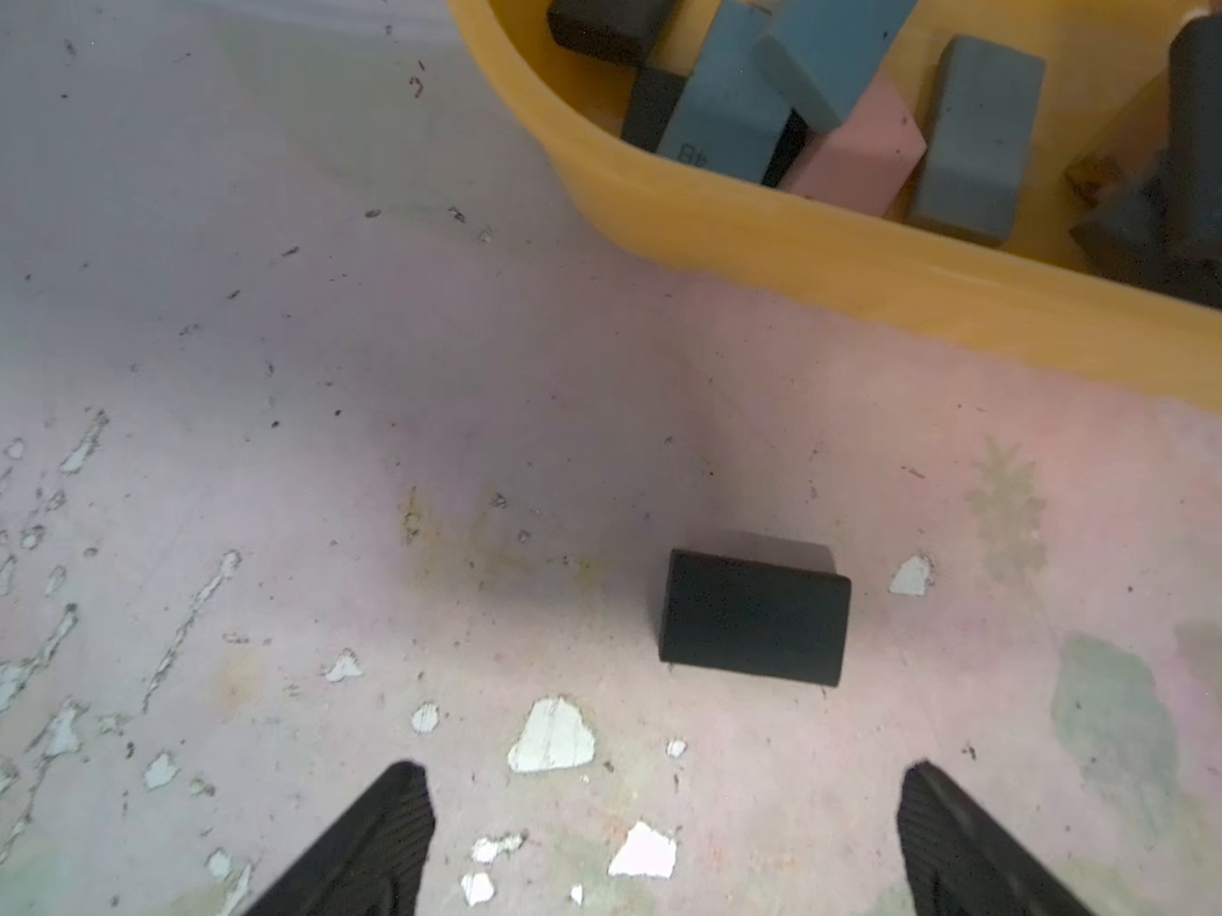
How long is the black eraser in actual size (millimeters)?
44 mm
